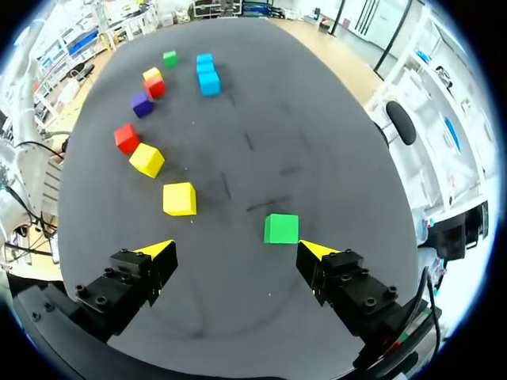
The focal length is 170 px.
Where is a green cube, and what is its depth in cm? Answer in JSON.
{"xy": [280, 227], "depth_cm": 16.0}
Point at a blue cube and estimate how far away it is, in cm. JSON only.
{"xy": [208, 79], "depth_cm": 23.0}
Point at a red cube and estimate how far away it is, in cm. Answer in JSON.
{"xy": [125, 136], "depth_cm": 18.5}
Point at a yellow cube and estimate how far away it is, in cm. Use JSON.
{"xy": [146, 158], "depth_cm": 17.5}
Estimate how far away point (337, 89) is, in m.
0.293
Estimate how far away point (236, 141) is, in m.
0.225
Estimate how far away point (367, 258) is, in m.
0.178
